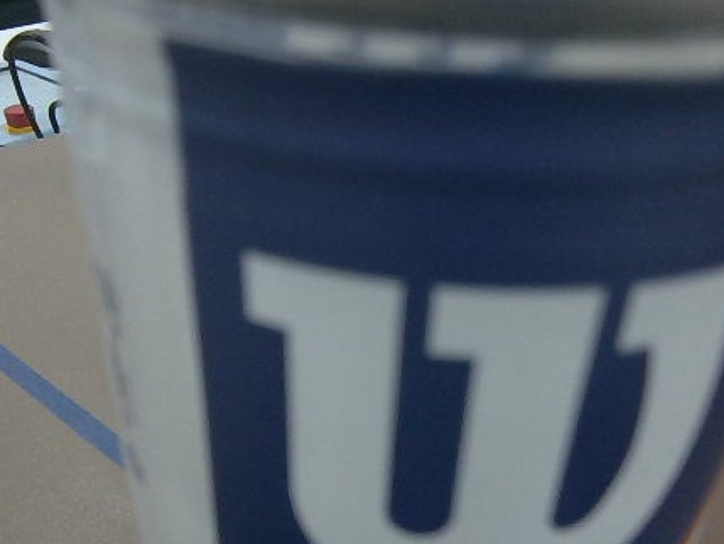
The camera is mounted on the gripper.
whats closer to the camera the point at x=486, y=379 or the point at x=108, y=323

The point at x=486, y=379 is closer.

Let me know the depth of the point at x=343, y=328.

About 5.7 inches.

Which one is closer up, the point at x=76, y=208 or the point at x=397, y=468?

Pretty sure it's the point at x=397, y=468.

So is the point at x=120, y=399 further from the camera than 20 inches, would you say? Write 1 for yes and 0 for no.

0

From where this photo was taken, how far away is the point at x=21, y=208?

I'd say 18.8 inches.

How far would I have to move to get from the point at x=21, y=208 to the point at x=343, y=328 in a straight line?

They're about 15.5 inches apart.

